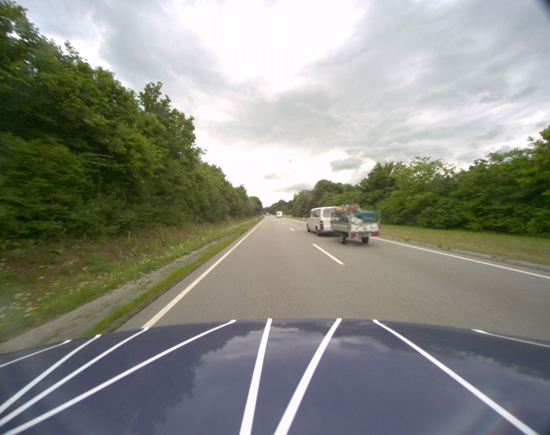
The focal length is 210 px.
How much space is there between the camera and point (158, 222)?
44.4 ft

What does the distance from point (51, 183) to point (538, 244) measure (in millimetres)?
22886

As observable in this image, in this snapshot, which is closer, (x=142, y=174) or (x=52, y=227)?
(x=52, y=227)

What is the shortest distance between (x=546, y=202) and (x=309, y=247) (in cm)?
1776

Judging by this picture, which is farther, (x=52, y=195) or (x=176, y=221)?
(x=176, y=221)

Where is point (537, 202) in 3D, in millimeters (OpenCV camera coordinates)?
(19625, -1145, 15905)

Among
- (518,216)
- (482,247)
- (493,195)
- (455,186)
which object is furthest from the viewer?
(455,186)

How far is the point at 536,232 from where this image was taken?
14.8 meters

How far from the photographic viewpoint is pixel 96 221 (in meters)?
8.48

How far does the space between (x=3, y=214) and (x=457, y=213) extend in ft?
93.3

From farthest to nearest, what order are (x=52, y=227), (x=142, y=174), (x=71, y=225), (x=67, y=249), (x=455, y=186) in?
(x=455, y=186)
(x=142, y=174)
(x=71, y=225)
(x=67, y=249)
(x=52, y=227)

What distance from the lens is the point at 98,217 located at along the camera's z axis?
26.1ft

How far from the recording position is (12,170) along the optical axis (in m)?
5.55

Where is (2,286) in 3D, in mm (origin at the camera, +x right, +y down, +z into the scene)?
(-6234, 1574, 4540)

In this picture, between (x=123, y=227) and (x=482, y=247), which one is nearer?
(x=123, y=227)

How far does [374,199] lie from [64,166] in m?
43.6

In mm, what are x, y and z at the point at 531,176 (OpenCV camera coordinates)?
(20668, -3271, 17060)

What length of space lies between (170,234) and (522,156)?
93.6ft

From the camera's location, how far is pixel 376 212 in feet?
26.8

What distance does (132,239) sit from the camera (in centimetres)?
980

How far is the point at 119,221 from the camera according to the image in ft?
30.3

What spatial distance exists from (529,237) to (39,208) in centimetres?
2701

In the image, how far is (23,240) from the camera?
5973mm
